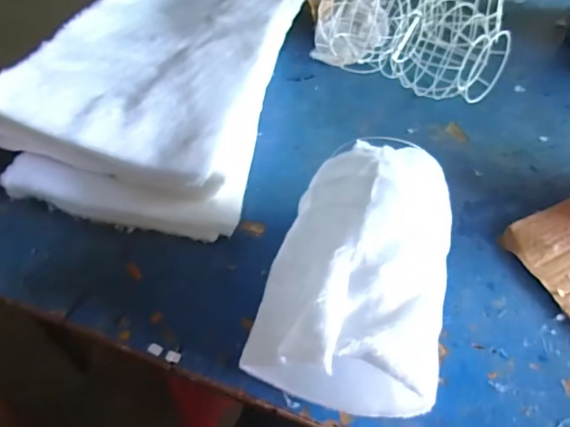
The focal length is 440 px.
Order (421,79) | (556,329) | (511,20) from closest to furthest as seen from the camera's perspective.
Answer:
(556,329)
(421,79)
(511,20)

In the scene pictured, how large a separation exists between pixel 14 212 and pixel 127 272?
0.520 ft

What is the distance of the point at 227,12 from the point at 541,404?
58.4 centimetres

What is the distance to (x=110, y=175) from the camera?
0.512 metres

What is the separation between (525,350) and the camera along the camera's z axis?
1.448 ft

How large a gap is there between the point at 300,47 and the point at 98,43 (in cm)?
32.3

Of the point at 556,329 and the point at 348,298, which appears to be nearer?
the point at 348,298

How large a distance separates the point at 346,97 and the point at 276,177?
8.33 inches

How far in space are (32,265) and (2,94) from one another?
18.0 centimetres

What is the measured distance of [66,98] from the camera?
1.597 ft

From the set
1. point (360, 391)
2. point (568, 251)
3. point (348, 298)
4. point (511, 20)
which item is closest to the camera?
point (348, 298)

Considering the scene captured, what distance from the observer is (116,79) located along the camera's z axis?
526mm

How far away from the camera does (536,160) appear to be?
0.615 m

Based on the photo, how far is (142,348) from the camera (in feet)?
1.356

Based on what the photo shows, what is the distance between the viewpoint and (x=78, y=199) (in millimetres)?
495

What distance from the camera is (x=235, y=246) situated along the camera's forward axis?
49.0cm

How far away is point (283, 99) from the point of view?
65.7 centimetres

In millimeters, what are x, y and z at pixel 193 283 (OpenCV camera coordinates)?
(-95, 73, 459)

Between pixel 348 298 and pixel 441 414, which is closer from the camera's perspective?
pixel 348 298

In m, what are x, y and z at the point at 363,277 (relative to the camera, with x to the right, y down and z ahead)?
(0.060, 0.049, 0.343)

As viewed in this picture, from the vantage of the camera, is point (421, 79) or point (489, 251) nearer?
point (489, 251)

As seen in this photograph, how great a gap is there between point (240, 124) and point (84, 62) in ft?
0.659

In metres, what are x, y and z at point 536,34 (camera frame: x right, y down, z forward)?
(0.470, -0.336, 0.833)
